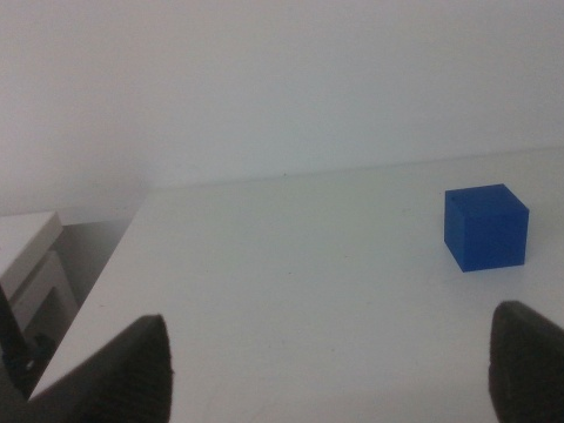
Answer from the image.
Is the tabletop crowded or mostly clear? The tabletop is mostly clear.
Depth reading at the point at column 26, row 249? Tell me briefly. 22.6 inches.
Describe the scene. A blue cube sits on the right side of a plain white table, against a pale wall. Dark, blurry gripper fingers show at the lower left and lower right edges. Part of a whitish piece of furniture or equipment is visible at the far left, beyond the table.
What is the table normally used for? Holding things or working on
